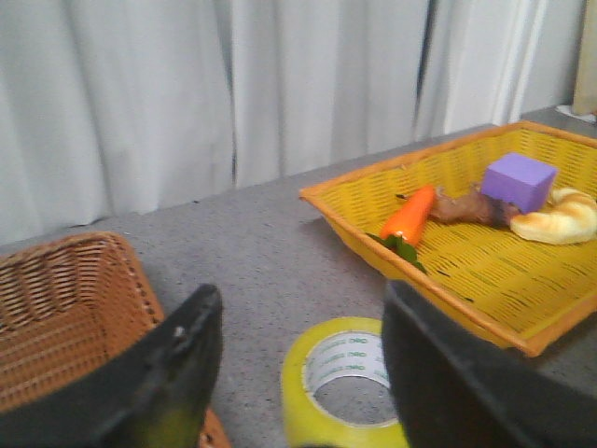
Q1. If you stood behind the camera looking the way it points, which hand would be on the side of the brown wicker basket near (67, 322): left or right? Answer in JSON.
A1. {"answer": "left"}

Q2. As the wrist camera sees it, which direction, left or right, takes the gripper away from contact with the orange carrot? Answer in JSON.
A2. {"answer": "left"}

